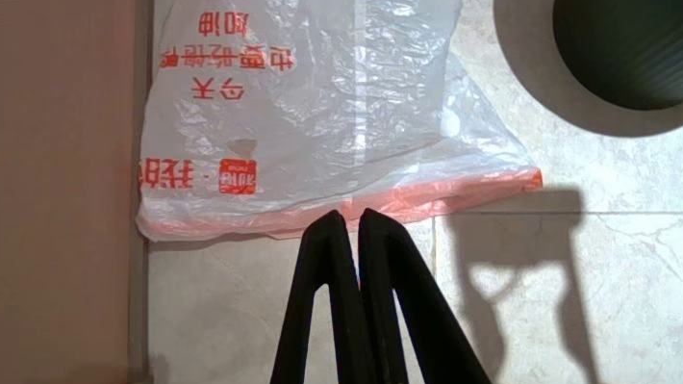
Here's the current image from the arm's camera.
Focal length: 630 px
The picture puts the new bag at (x=306, y=88) at a depth of 588 mm.
The point at (x=602, y=330) sits 673 mm from the camera.
The estimated depth of the point at (x=297, y=138) from the camera is 594 mm.
The point at (x=110, y=205) is at a depth of 533 mm.
Seen from the camera, the point at (x=391, y=91) lies at a depth of 601 mm.
